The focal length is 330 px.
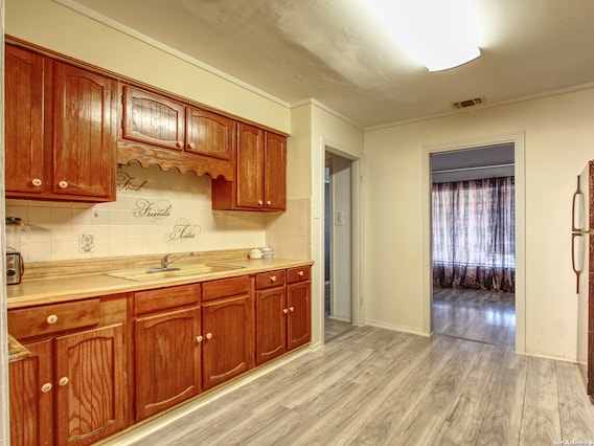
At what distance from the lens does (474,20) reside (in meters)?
1.99

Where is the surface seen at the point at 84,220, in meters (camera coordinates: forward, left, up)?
(2.19, 1.38, 0.02)

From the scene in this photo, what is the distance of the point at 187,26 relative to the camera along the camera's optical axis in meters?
2.12

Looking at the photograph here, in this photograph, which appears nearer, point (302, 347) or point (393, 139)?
point (302, 347)

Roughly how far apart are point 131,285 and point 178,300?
0.32 metres

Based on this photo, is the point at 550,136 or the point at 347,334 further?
the point at 347,334

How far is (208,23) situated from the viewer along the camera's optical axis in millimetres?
2082

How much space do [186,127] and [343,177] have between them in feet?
7.56

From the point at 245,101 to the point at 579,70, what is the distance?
2.76 metres

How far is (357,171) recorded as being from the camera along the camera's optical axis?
4.06m

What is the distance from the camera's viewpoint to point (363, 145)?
13.5 ft

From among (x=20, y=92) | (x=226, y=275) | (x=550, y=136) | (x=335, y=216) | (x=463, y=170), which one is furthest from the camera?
(x=463, y=170)

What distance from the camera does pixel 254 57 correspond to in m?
2.48

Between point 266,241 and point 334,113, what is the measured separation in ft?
5.14

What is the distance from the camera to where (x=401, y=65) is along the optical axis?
2.57m

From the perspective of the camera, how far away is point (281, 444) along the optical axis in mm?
1857

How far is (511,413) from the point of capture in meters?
2.08

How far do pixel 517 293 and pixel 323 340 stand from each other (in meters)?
1.95

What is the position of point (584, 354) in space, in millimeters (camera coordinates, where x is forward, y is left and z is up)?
(2689, -2421, -1105)

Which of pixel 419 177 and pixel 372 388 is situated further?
pixel 419 177

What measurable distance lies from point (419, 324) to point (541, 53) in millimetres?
2743

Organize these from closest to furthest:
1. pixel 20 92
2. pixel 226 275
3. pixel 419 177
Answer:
pixel 20 92 → pixel 226 275 → pixel 419 177

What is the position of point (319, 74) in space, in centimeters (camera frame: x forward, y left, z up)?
(273, -19, 123)
